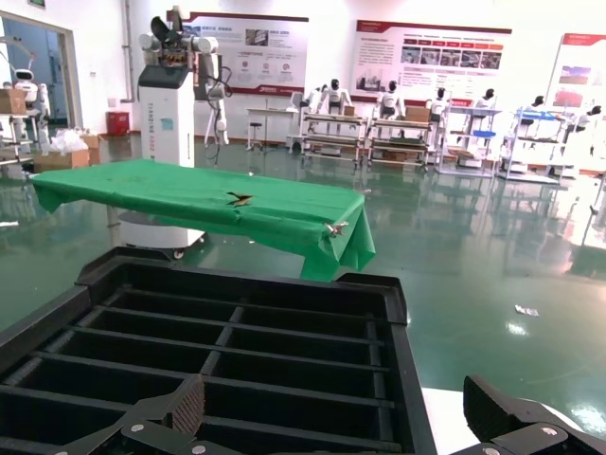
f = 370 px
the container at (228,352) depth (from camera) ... 37 centimeters
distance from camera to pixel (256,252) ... 267 centimeters
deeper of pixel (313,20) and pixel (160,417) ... Pixel (313,20)
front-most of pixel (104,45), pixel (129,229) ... Pixel (129,229)
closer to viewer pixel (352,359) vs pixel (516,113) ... Pixel (352,359)
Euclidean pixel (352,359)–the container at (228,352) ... 13 centimeters
